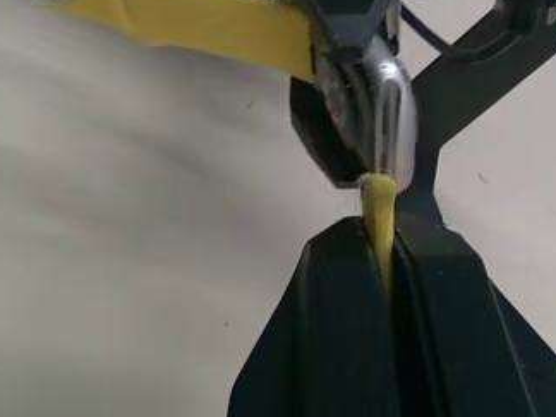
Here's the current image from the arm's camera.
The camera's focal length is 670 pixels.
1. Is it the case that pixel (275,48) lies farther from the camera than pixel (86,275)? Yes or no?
No
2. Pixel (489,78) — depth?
Approximately 31.1 cm
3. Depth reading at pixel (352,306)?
Approximately 7.0 cm
